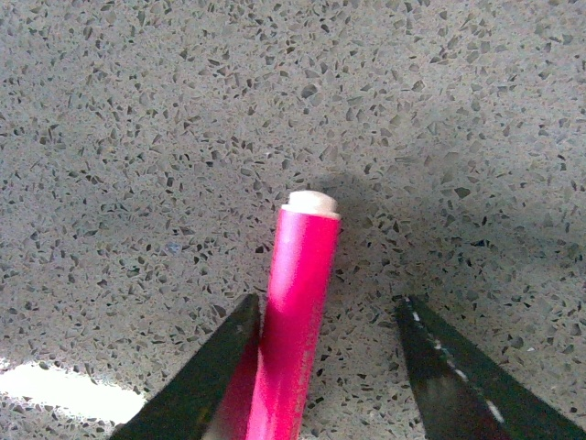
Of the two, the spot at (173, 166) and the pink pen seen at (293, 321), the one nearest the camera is the pink pen seen at (293, 321).
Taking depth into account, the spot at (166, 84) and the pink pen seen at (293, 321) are 3.3 inches apart.
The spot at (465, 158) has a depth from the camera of 4.0 inches.
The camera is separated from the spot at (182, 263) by 4.5 inches.
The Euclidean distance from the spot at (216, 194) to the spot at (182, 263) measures 0.9 inches.
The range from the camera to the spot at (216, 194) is 4.4 inches.
